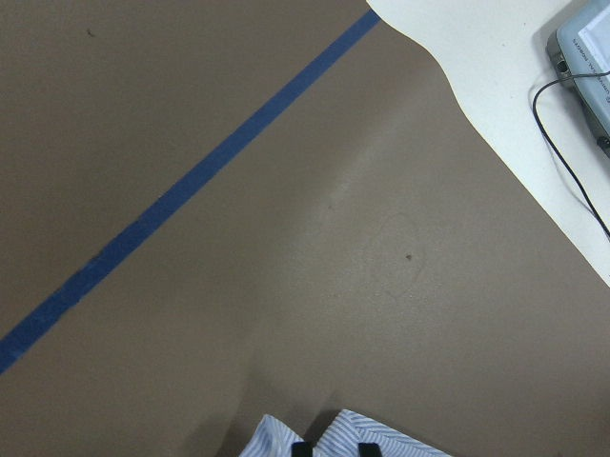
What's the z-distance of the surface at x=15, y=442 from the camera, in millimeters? 172 millimeters, roughly.
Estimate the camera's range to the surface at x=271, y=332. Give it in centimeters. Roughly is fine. 23 centimeters or so.
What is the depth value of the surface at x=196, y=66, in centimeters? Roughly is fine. It's about 24 centimeters away.
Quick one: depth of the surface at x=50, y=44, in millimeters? It's roughly 208 millimeters from the lens.
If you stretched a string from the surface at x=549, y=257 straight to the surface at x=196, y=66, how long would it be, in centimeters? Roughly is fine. The distance is about 28 centimeters.
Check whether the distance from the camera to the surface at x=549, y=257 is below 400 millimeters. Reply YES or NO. YES
